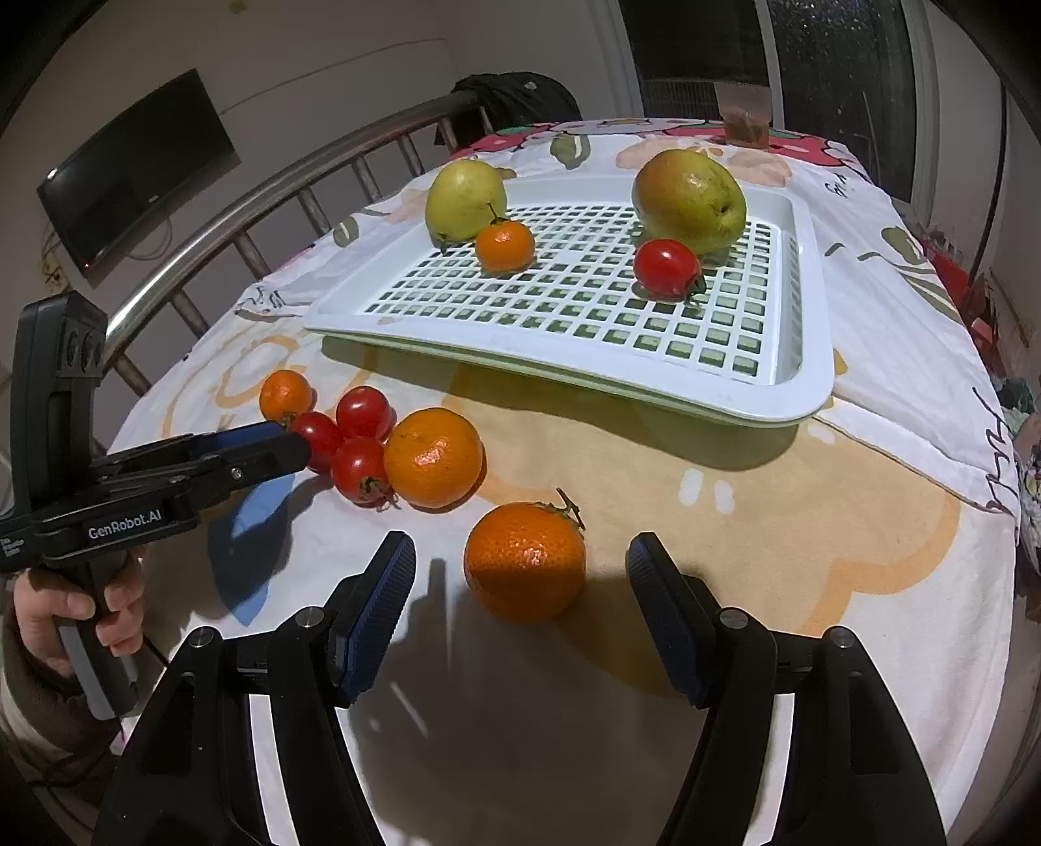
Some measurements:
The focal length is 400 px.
If the small tomato at column 667, row 269 and the stemmed tangerine at column 526, row 561 swapped places, would the small tomato at column 667, row 269 end up closer to the camera than it is now?
Yes.

If paper is unrolled rightward across the image from beyond both, which of the small tangerine at column 505, row 246 or the red-green pear at column 690, row 199 vanishes under it second?
The red-green pear.

Is there more horizontal room between the red-green pear at column 690, row 199 and the right edge of the photo than between it and the left edge?
No.

Taking the top-left corner as the origin, which would have the maximum y pixel coordinate, the yellow pear at column 466, row 200 or the stemmed tangerine at column 526, row 561?
The stemmed tangerine.

To back away from the white tray at column 801, row 391, should the gripper move toward the right or left side of the image?
Left.

